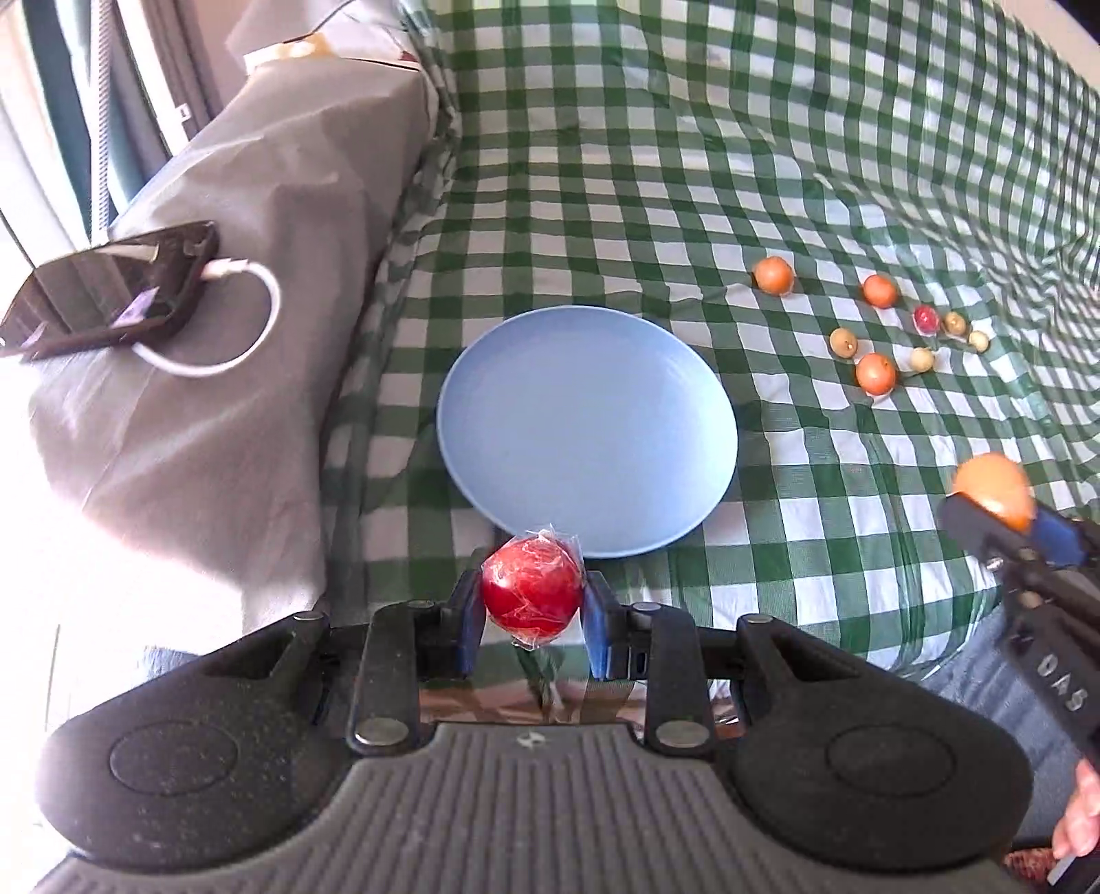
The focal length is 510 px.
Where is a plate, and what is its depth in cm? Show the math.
Pixel: (588, 427)
Edges: (444, 383), (732, 476)
Apparent span = √((732 − 444)² + (476 − 383)²) = 303 px
Actual span ≈ 19.8 cm
Depth = focal length × actual span / apparent span = 510 × 19.8 / 303 = 33.3 cm
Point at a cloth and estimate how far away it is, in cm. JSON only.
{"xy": [688, 172], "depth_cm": 52.2}
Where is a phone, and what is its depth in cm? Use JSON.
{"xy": [111, 289], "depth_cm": 18.6}
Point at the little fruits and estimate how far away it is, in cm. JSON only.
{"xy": [877, 372], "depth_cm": 36.7}
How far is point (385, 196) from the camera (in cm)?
37.7
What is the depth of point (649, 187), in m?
0.514
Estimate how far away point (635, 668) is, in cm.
10.0
